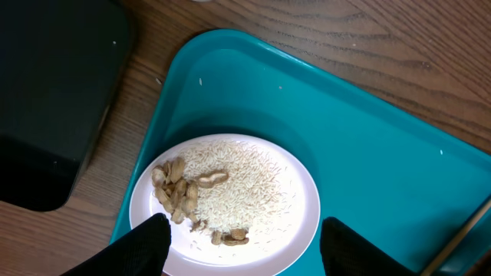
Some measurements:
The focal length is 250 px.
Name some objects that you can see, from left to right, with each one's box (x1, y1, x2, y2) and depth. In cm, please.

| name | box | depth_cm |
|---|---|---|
| teal plastic tray | [111, 30, 491, 271] | 27.0 |
| white oval plate | [129, 134, 320, 276] | 27.7 |
| peanut | [151, 166, 166, 187] | 22.9 |
| peanut | [155, 188, 174, 213] | 22.9 |
| peanut | [170, 157, 185, 183] | 22.7 |
| peanut | [197, 171, 229, 189] | 22.9 |
| peanut | [212, 231, 222, 245] | 25.7 |
| peanut | [230, 228, 246, 241] | 25.4 |
| wooden stick | [420, 198, 491, 276] | 31.3 |

